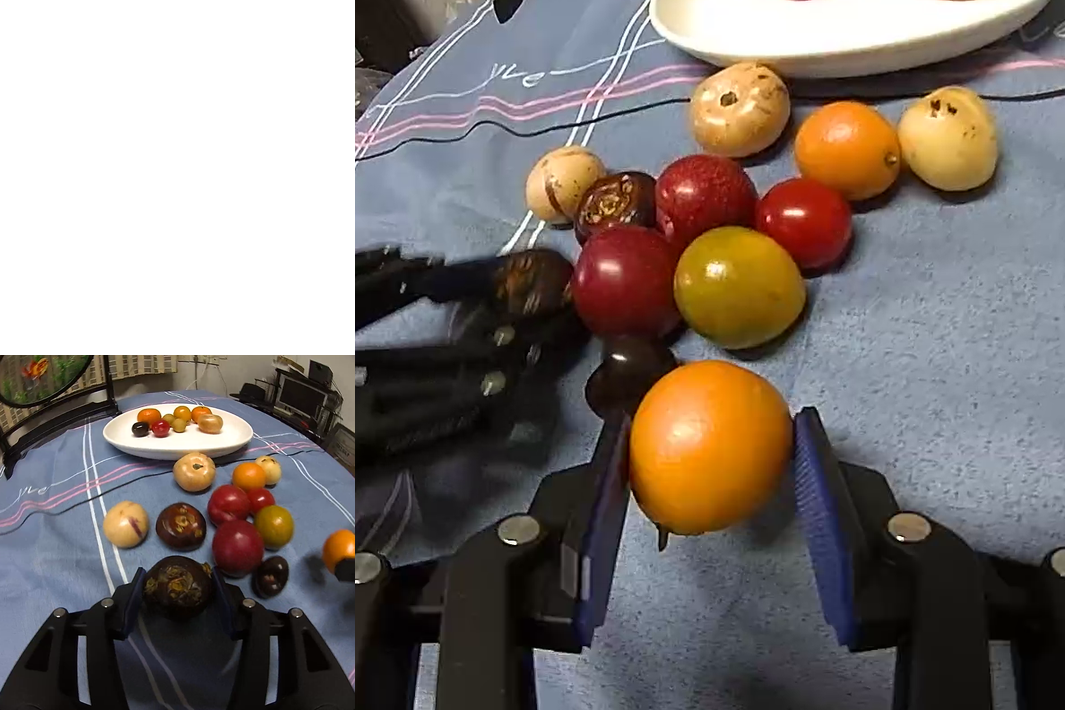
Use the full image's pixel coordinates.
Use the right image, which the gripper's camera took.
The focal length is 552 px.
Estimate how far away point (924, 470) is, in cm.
13.6
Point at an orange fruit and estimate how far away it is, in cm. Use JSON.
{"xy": [711, 445], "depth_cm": 10.3}
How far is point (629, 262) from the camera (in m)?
0.182
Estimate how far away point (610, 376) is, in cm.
17.3
